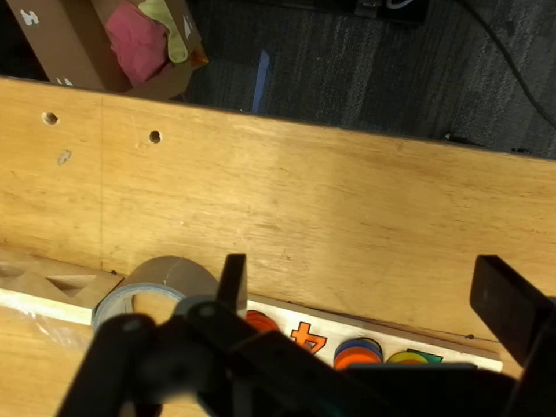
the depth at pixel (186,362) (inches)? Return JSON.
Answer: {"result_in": 4.4}
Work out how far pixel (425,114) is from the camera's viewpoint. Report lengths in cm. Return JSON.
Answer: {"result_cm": 114.9}
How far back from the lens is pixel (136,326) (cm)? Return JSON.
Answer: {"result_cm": 10.5}
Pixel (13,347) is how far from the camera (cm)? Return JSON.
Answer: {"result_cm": 38.4}
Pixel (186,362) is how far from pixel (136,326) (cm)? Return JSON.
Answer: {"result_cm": 1.7}
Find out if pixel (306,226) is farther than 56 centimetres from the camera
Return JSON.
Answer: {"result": false}
